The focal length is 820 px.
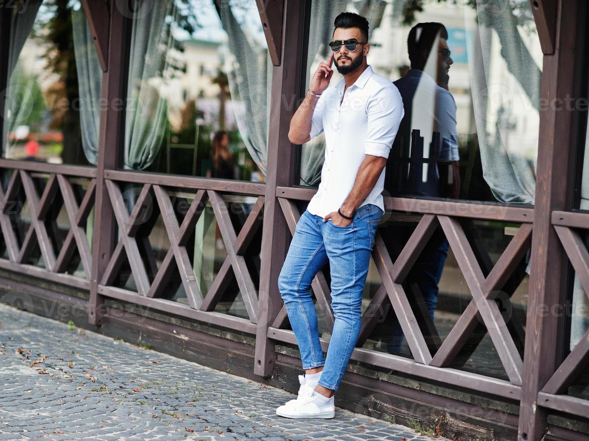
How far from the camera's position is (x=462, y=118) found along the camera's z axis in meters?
4.46

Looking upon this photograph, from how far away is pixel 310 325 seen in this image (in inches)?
176

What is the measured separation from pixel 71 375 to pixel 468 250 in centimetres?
257

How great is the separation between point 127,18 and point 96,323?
2.39 meters

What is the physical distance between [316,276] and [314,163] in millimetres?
700

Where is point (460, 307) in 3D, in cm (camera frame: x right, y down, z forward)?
(99, 52, 489)

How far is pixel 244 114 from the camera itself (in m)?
5.43

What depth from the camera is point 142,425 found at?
4.10 metres

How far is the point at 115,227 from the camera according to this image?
253 inches

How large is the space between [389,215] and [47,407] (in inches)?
83.3

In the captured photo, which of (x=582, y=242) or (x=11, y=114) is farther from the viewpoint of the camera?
(x=11, y=114)

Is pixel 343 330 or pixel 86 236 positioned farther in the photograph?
pixel 86 236

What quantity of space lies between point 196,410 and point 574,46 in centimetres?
267

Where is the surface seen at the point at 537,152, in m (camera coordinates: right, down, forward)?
(1.14, -0.32, 3.85)

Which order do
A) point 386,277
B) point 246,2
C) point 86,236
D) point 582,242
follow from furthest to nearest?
point 86,236, point 246,2, point 386,277, point 582,242

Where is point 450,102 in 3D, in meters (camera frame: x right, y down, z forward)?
(0.88, -0.66, 4.60)

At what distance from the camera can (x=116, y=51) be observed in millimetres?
6275

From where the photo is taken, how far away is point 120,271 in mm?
6385

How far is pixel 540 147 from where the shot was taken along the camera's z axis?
3807mm

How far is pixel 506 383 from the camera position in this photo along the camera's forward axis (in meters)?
3.89

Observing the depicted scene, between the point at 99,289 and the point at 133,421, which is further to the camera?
the point at 99,289

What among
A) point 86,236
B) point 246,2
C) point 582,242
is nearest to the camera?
point 582,242

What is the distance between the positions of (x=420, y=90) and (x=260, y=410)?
2039 millimetres
